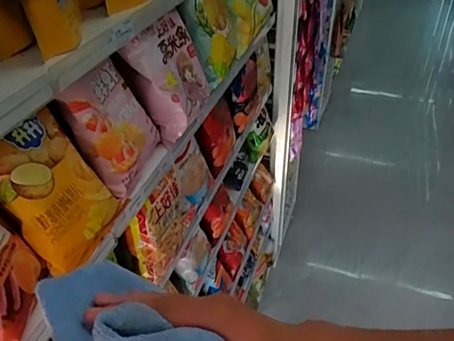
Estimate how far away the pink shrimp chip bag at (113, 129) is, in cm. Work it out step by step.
Edges: (72, 83), (138, 180)
Physical size ≈ 17.4 cm
Apparent size = √((138 − 72)² + (180 − 83)²) = 117 px
Focal length ≈ 430 px
Distance from the camera = focal length × physical size / apparent size = 430 × 17.4 / 117 = 63.9 cm
